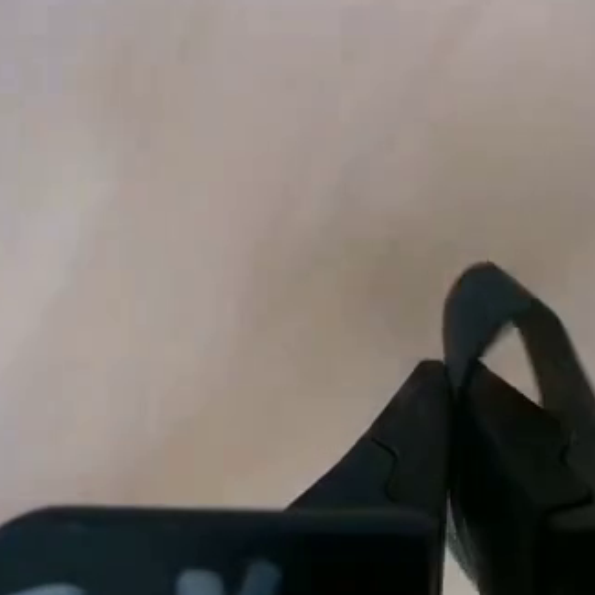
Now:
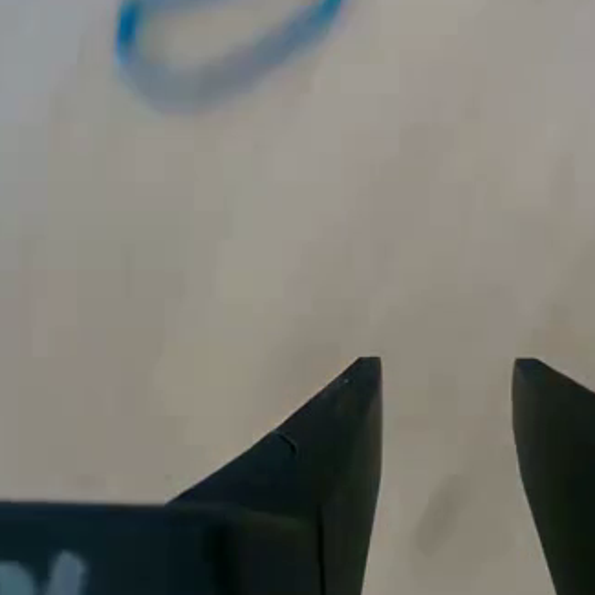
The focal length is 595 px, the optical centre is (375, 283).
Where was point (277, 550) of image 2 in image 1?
on the gripper
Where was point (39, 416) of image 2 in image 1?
[212, 216]
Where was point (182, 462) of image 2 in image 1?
[405, 298]
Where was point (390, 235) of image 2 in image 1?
out of view
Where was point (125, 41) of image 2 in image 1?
out of view
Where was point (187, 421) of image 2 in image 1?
[420, 246]
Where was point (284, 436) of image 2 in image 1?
on the gripper
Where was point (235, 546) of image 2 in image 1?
on the gripper
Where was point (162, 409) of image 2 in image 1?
[386, 225]
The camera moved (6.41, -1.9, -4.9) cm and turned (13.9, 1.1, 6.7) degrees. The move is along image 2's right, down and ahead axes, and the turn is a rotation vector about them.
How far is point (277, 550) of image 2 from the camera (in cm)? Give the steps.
Match in image 1: it moves with the camera, so can't triangulate
Depth: about 4.4 cm
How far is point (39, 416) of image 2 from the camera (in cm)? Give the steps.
Match in image 1: (212, 216)
Lens distortion: small
With the camera's turn undone = (212, 216) rotated by (-13.9, -1.1, -6.7) degrees = (200, 381)
Shift in x = 200 - 39 = 161 px
Pixels from centre = 200 - 375 = -175 px
Depth = (focal length * move right - pixels from centre * move ahead) / shift = (595 * 6.41 - (-175) * (-4.9)) / 161 = (3813.95 - 857.5) / 161 = 2956.45 / 161 = 18.4 cm
